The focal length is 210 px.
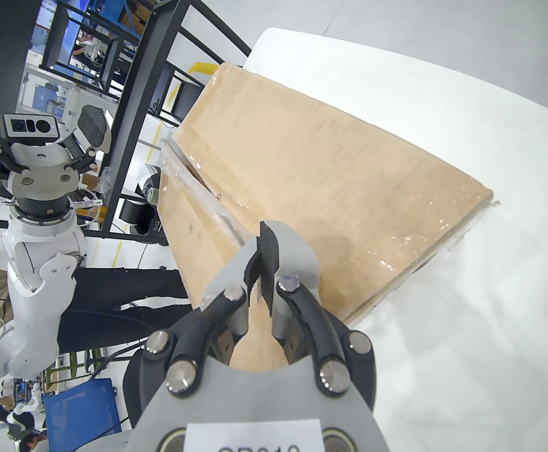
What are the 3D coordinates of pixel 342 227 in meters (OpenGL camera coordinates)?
(0.046, -0.005, -0.130)

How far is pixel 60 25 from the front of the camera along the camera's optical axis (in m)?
0.87

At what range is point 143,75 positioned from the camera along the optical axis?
60.9 cm

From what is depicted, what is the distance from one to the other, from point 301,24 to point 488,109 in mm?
1567

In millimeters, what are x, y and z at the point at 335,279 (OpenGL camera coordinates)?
(41, -37, -127)

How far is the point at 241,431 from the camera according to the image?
45 mm

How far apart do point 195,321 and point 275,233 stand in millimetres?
52

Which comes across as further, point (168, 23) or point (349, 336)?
point (168, 23)

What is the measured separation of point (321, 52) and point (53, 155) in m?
0.45

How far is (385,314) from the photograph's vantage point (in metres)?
0.24

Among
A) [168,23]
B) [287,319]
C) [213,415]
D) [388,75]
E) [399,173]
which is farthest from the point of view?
[168,23]

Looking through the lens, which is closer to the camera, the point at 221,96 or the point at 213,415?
the point at 213,415

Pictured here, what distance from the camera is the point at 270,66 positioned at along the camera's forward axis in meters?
0.46

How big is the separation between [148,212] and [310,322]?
139.3 cm

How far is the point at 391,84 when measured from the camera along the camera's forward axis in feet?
0.90

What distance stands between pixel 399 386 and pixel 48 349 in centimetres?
55.6

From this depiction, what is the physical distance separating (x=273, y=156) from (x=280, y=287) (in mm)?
129

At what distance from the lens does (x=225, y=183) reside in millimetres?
215

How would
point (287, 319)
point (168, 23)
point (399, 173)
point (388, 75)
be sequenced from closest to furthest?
point (287, 319) < point (399, 173) < point (388, 75) < point (168, 23)

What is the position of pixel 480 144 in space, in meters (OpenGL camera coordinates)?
(0.225, 0.081, -0.202)

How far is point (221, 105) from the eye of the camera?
25.0cm

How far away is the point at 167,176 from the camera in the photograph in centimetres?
31.3
